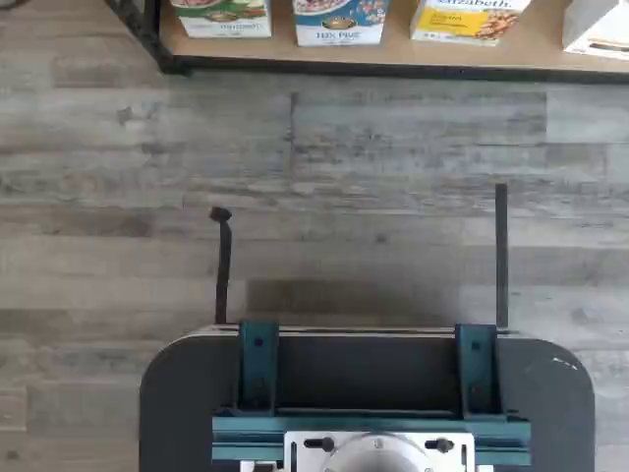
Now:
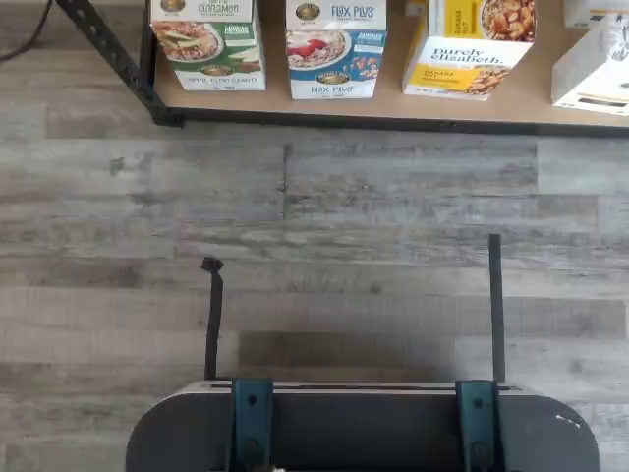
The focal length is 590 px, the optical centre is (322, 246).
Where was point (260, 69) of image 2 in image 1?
[265, 14]
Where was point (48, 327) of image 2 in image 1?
[63, 275]
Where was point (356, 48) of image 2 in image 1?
out of view
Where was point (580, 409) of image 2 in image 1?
[581, 355]
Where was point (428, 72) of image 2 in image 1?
[436, 16]
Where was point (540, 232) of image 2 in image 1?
[547, 181]
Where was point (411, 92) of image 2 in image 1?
[419, 38]
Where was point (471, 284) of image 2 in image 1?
[477, 234]
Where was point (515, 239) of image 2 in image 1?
[522, 188]
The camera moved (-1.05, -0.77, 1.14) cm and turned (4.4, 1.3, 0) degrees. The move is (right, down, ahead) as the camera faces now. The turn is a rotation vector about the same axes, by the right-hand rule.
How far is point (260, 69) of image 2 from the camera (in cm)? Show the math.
Same point in image 1: (265, 14)
Lens distortion: small
Without the rotation = (265, 14) rotated by (-4.4, -1.3, 0) degrees = (253, 64)
Shift in x = 253 - 260 = -7 px, too small to triangulate
Depth by eye ≈ 84.0 cm
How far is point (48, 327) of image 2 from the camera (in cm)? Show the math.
Same point in image 1: (63, 275)
Lens distortion: small
Without the rotation = (63, 275) rotated by (-4.4, -1.3, 0) degrees = (45, 321)
Shift in y = 321 - 327 = -6 px, too small to triangulate
Depth by eye ≈ 96.6 cm
